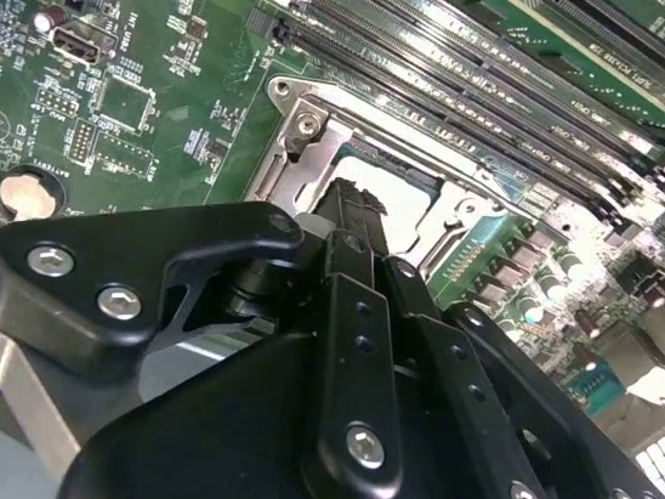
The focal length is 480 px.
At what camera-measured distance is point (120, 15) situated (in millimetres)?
145

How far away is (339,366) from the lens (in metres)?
0.075

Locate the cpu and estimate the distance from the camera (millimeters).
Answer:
[381,196], 176 millimeters

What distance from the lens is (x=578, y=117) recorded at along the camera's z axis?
0.167 metres

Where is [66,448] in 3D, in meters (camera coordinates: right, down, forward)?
(-0.034, 0.026, 0.061)

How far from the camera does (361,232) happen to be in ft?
0.455

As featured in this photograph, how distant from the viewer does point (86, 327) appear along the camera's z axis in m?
0.063

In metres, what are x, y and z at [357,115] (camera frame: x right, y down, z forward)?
(0.008, -0.046, 0.164)

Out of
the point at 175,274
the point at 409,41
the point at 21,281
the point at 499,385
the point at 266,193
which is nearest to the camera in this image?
the point at 21,281

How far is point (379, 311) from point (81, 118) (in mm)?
131

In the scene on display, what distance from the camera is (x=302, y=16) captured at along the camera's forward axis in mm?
144

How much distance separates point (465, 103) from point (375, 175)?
0.039 meters

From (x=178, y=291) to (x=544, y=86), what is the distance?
0.138 m

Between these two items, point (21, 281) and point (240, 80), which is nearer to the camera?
point (21, 281)

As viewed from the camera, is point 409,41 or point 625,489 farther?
point 409,41

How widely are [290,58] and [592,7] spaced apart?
92 mm

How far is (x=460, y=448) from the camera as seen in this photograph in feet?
0.240

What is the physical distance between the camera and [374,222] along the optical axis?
148mm
